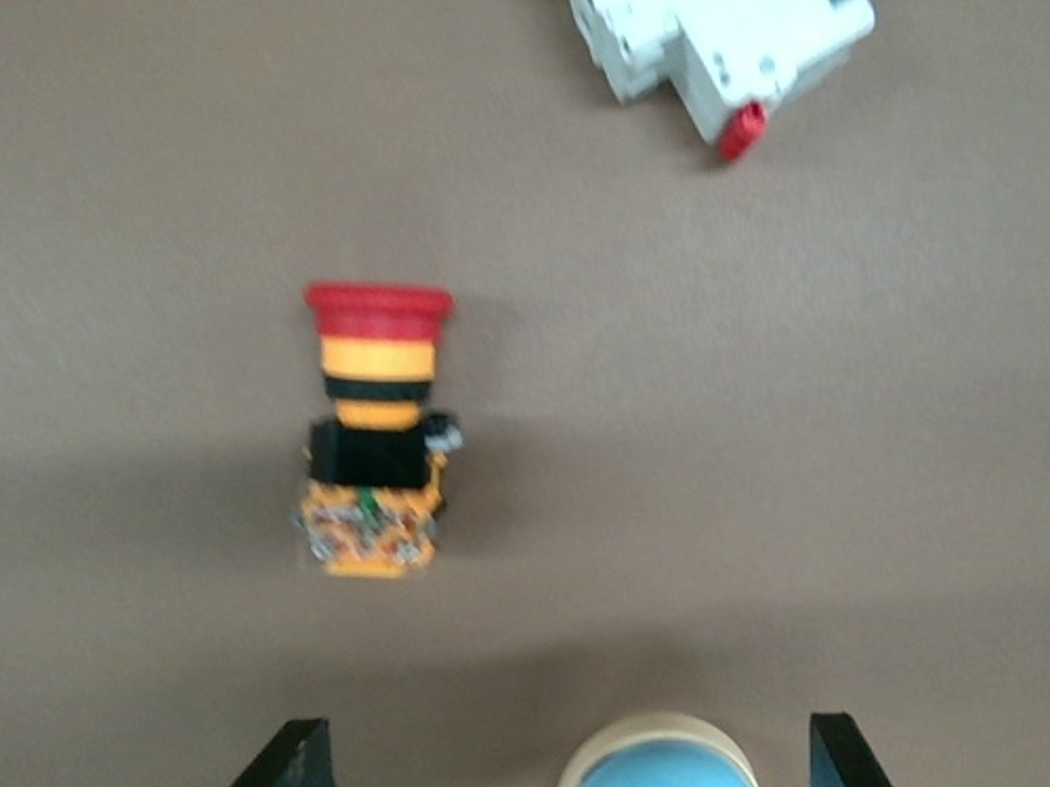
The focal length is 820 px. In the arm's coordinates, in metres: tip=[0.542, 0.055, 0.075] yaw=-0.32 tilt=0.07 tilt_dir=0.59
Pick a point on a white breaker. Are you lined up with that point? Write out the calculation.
White breaker: pixel (733, 13)
Where the gripper would land: (574, 619)
Error right in the image ~ 0.042 m
Error up in the image ~ 0.162 m
Image right, in the arm's axes = (cos(yaw), sin(yaw)) = (cos(-0.32), sin(-0.32)) = (0.949, -0.315)
Image up, in the arm's axes = (-sin(yaw), cos(yaw)) = (0.315, 0.949)
Move = error right * image right + error up * image up = 0.042 * (0.949, -0.315) + 0.162 * (0.315, 0.949) = (0.091, 0.141) m
New position = tip + move = (0.542, 0.055) + (0.091, 0.141) = (0.633, 0.196) m
Length of the move = sqrt(0.091**2 + 0.141**2) = 0.168 m
Lined up (within 0.02 m)? 0.168 >= 0.02, so no
